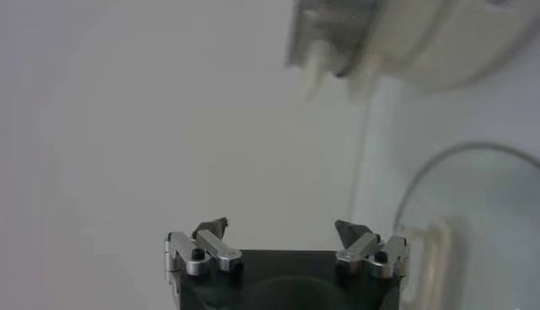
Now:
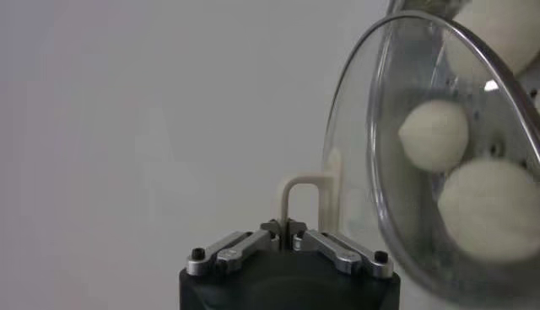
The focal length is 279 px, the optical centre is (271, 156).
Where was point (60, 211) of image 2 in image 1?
[49, 92]
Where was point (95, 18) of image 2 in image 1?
out of view
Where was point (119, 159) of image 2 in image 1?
[100, 51]
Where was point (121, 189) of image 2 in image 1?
[100, 77]
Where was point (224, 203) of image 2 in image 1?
[186, 92]
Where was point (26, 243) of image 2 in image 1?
[20, 117]
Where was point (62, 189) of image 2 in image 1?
[50, 74]
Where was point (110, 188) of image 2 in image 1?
[92, 75]
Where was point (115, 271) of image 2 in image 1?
[94, 145]
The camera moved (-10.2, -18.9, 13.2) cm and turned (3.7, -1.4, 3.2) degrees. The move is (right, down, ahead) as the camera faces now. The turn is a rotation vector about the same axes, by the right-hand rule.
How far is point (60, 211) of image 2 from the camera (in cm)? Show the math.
Same point in image 1: (49, 92)
Lens distortion: small
Corrected for the turn = (49, 92) rotated by (-3.7, 1.4, -3.2) degrees = (60, 124)
Shift in y = 124 - 211 = -87 px
Pixels from centre = 124 - 156 = -32 px
Depth = (focal length × move down - pixels from centre × move ahead) / shift = (279 × (-18.9) - (-32) × 13.2) / (-87) = (-5273.1 - (-422.4)) / (-87) = -4850.7 / (-87) = 55.8 cm
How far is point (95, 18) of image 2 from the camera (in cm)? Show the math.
Same point in image 1: out of view, so can't triangulate
Depth by eye ≈ 53.5 cm
